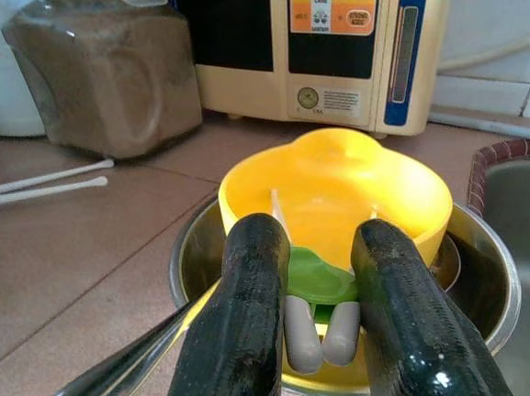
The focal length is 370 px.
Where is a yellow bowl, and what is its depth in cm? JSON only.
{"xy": [335, 179], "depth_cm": 22.8}
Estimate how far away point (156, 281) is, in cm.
20.4
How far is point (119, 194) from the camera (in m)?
0.279
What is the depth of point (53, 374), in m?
0.161
